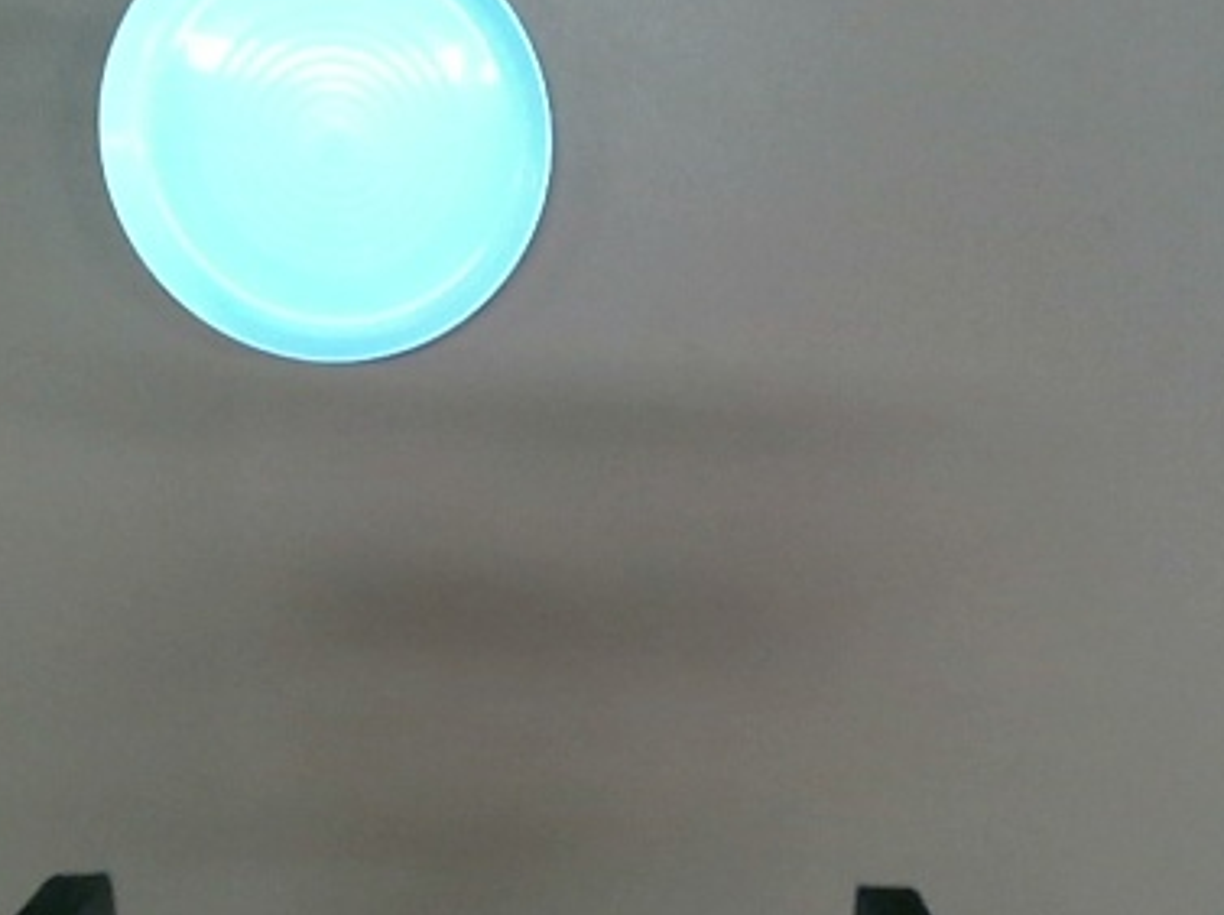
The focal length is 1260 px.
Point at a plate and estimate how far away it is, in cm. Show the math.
Location: (323, 82)
Endpoints: (102, 133), (550, 133)
Apparent span = 550 - 102 = 448 px
Physical span ≈ 18.6 cm
Distance = focal length × physical span / apparent span = 1260 × 18.6 / 448 = 52.3 cm
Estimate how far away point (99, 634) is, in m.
0.58
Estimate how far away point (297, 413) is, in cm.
56.4
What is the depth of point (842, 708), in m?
0.62
